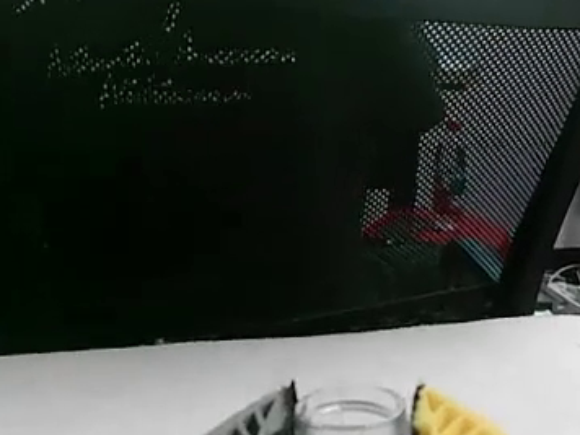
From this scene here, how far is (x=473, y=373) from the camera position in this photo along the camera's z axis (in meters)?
0.304

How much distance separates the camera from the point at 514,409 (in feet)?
0.929

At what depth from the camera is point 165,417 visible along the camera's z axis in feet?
0.957

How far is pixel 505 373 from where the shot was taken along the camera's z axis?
11.99 inches

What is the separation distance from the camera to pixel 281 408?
117mm

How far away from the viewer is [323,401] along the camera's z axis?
0.406ft

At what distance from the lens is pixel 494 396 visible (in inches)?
11.42

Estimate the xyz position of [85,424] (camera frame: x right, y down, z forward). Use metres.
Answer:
(-0.078, 0.079, 0.289)

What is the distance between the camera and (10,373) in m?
0.318

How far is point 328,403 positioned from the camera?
4.87 inches
